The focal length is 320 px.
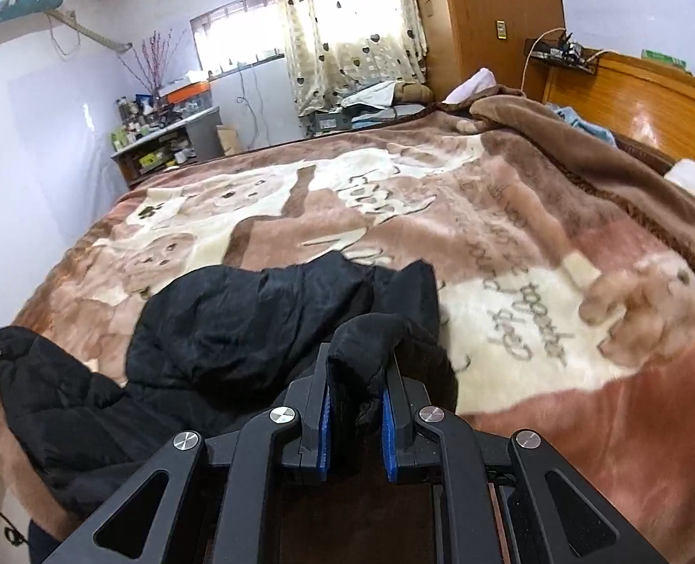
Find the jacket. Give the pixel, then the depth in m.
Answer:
[253, 320], 0.371 m

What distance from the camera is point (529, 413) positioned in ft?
0.94

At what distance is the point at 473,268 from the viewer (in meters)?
0.50

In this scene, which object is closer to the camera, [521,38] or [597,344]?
[597,344]

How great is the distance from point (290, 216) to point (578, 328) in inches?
25.98

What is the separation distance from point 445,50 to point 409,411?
159.1 centimetres

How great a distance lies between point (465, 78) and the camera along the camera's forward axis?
105.3cm

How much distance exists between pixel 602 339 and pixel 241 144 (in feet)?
7.70

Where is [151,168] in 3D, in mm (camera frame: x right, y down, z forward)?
(-1350, -771, 1768)

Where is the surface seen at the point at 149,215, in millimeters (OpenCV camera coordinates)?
(-753, -249, 1017)

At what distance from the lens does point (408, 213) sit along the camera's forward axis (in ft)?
2.20

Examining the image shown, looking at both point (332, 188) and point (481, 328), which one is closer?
point (481, 328)

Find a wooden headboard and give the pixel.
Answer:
(663, 100)

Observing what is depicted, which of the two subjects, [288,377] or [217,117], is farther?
[217,117]

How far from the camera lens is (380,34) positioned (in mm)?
1532

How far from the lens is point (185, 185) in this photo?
1138mm

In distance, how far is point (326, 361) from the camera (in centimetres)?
10.4

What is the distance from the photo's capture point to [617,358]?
11.61 inches

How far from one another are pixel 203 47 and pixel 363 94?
122.5 centimetres
